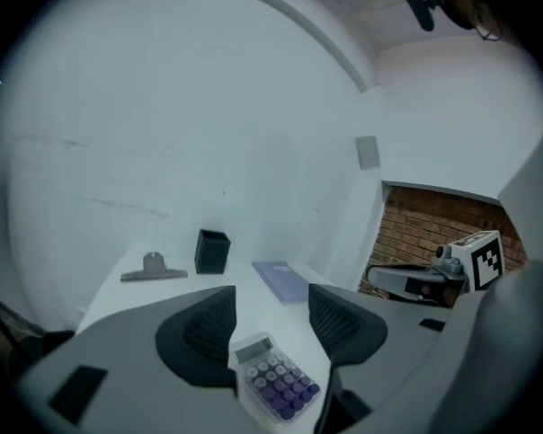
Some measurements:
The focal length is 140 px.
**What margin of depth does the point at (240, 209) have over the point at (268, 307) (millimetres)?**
174 mm.

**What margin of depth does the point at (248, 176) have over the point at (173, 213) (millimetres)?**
109 mm.

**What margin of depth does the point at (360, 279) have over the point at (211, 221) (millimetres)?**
480 mm.

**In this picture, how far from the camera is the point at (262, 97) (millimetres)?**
452 mm.

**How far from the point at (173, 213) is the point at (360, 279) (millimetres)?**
1320 mm.

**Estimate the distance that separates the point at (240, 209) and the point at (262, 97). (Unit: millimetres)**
471 mm.

